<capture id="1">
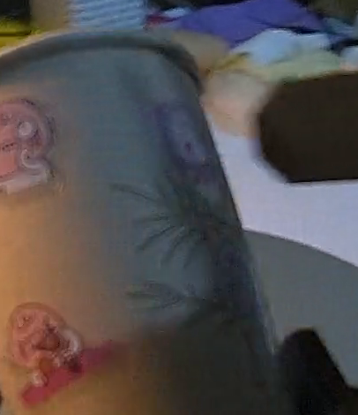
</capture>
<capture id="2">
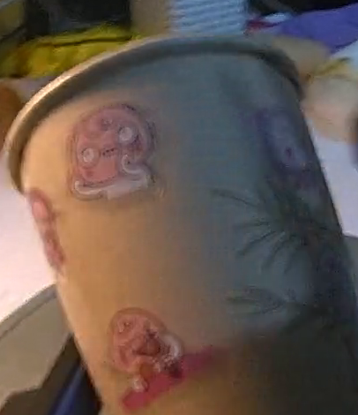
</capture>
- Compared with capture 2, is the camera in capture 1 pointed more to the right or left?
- Right
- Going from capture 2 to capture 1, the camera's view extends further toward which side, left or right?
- Right
